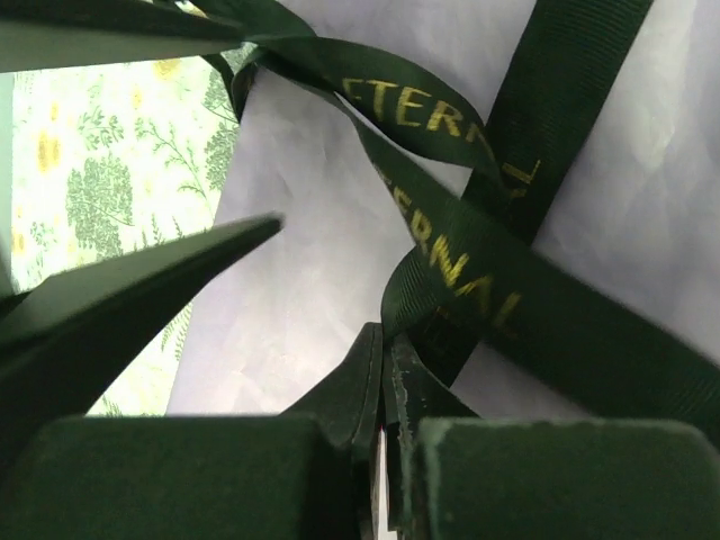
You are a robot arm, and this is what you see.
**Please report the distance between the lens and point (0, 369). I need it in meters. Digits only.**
0.085

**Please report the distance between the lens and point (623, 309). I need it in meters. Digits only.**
0.109

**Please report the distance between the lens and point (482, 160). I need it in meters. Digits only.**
0.117

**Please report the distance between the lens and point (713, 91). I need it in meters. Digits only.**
0.098

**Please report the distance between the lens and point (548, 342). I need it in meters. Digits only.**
0.114

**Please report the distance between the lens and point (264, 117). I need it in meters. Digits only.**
0.200

